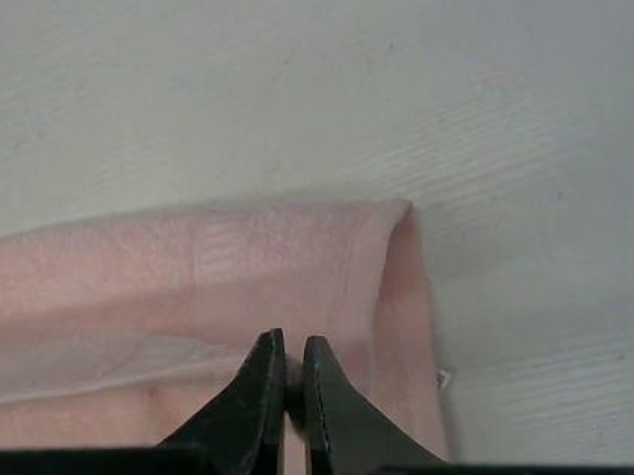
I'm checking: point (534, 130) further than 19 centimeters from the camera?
yes

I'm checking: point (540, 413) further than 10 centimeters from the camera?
yes

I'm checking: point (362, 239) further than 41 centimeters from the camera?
no

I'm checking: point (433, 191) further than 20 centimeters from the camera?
yes

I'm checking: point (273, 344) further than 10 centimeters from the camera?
yes

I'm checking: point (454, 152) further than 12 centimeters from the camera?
yes

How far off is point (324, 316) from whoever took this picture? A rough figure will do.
about 27 centimeters

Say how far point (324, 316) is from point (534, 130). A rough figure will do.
about 12 centimeters

